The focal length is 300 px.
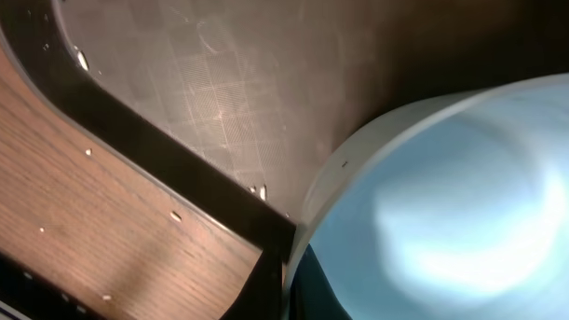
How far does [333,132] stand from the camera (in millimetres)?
119

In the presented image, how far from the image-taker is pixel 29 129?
5.82 inches

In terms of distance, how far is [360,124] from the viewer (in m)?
0.116

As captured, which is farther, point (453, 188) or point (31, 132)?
point (31, 132)

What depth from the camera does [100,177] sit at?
15.3 centimetres

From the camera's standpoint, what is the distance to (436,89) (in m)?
0.106

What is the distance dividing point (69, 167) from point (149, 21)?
0.090 metres

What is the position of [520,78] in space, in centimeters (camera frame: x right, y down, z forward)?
(7.9, -2.7, 10.0)

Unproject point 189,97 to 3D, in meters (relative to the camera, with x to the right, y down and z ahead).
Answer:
(-0.039, -0.026, 0.124)

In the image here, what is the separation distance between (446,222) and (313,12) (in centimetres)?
9.5

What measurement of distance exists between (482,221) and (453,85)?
5.5 cm

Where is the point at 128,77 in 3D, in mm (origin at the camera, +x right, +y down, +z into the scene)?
(-65, -34, 125)

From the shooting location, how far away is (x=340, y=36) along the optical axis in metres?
0.105

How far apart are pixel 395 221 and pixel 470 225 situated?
0.029 meters

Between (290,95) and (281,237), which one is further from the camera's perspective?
(281,237)

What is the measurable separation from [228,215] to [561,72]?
0.428ft

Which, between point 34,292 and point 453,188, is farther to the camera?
point 34,292

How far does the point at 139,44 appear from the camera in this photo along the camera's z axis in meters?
0.119

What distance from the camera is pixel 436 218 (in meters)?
0.120

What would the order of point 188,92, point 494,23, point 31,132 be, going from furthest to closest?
point 31,132, point 188,92, point 494,23

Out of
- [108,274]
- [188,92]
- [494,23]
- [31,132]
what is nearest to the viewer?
[494,23]

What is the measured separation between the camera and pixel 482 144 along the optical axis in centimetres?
10.5

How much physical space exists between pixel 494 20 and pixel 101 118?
0.495ft
